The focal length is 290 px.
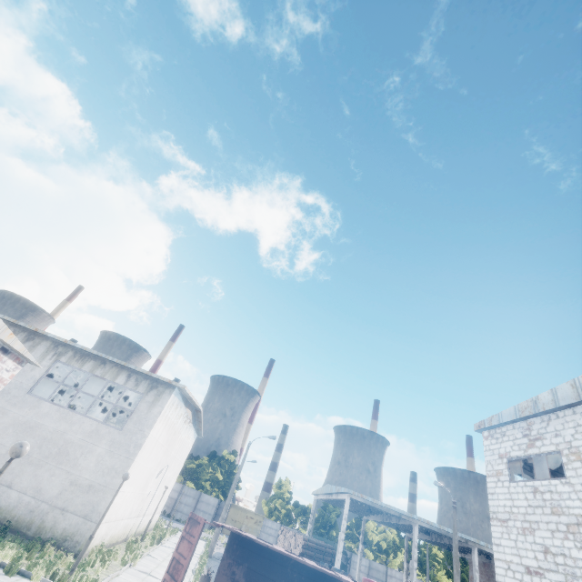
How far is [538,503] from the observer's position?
12102 mm

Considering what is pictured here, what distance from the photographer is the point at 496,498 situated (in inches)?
553

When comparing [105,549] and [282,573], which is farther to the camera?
[105,549]

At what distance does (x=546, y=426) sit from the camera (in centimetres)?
1296

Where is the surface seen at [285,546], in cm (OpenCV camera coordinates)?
(-48, 2424, 2766)

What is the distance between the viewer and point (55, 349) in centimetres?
1727

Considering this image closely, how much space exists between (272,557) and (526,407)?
13031 mm

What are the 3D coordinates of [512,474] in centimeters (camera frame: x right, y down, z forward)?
(1055, 873, 1387)

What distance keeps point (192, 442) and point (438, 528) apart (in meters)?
25.6

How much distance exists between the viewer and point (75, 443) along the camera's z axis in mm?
14859

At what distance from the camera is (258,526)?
46719 mm

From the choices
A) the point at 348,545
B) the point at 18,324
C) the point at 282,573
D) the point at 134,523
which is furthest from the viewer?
the point at 348,545

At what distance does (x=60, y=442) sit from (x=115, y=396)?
47.7ft

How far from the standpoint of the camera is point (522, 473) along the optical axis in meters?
15.2

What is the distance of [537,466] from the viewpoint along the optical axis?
15.6 metres

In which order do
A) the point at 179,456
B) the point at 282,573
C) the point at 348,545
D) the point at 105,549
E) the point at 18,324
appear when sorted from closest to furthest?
the point at 282,573 < the point at 105,549 < the point at 18,324 < the point at 179,456 < the point at 348,545

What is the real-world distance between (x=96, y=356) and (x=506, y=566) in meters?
22.8

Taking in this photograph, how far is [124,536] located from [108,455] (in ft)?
24.9

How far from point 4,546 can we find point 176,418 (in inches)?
381

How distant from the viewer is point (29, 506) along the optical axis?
1323 cm

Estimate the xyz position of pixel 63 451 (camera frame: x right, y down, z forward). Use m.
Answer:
(-11.41, 8.04, 14.58)

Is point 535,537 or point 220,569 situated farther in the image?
point 535,537
